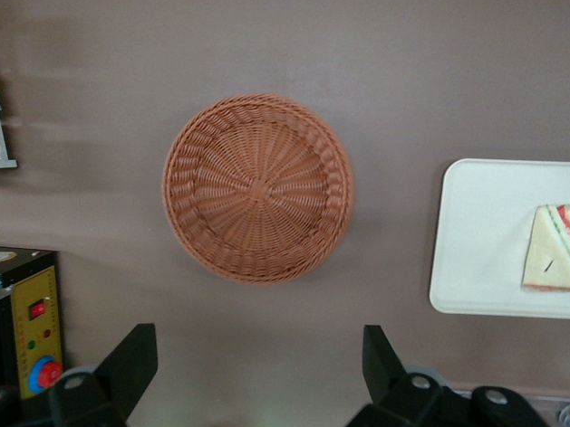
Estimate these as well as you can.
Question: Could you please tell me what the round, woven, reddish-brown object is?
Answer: A wicker basket

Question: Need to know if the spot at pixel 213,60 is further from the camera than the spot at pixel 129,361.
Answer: Yes.

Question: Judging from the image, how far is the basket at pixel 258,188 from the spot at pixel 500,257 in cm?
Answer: 42.3

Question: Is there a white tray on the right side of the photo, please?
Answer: Yes, there is a white tray on the right side.

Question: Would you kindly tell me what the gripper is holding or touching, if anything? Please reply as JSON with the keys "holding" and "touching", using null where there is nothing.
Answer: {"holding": null, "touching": null}

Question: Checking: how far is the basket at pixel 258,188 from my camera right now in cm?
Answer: 57.5

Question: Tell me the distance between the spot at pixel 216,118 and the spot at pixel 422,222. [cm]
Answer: 37.4

